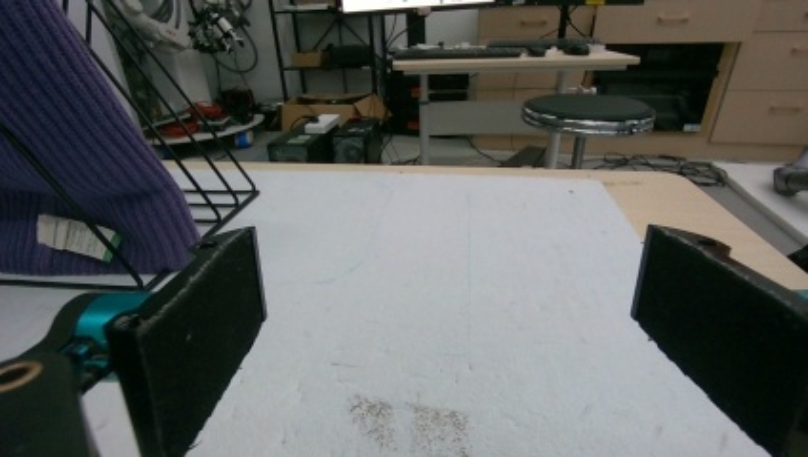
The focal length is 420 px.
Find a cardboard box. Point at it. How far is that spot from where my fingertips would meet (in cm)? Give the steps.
Where the fingertips would meet: pixel (437, 251), depth ≈ 11.2 cm
Cardboard box: pixel (351, 105), depth ≈ 251.7 cm
Forward = object depth − fingertip depth = 251.7 − 11.2 = 240.5 cm
Right of the fingertips ≈ -32.9 cm
Down from the fingertips ≈ -74.8 cm
Total distance = √(forward² + right² + down²) = √(240.5² + (-32.9)² + (-74.8)²) = 254.0 cm
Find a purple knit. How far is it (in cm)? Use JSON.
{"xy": [63, 113], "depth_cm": 22.0}
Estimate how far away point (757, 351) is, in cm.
6.8
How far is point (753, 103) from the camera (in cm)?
210.0
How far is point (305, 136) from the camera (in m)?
1.69
